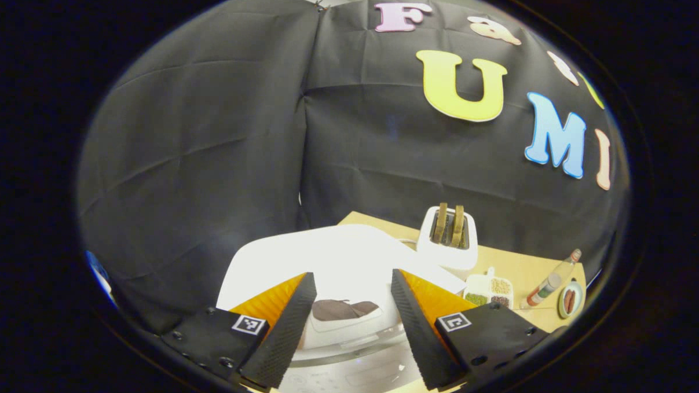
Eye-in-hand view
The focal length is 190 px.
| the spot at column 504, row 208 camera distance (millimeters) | 482 |
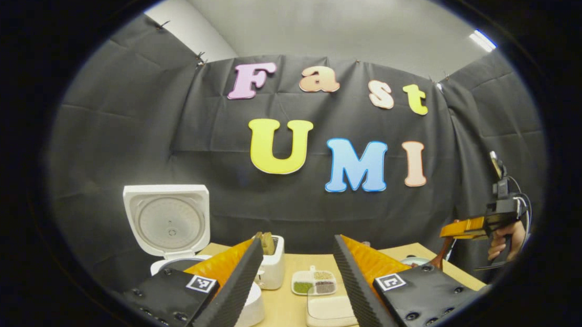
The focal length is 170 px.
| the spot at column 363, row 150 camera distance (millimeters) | 886 |
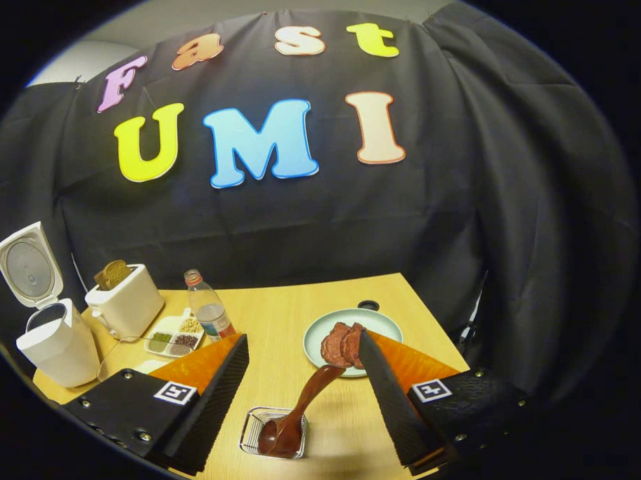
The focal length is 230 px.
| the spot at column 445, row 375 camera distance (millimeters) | 77 |
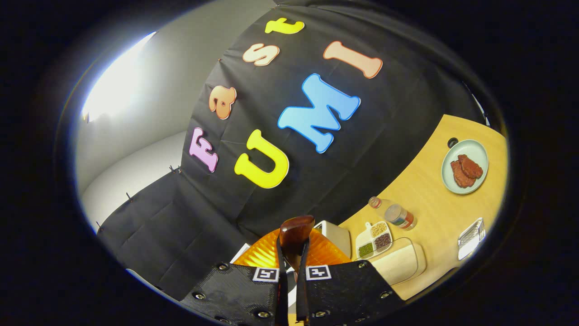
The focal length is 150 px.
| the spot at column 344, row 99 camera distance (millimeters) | 595 |
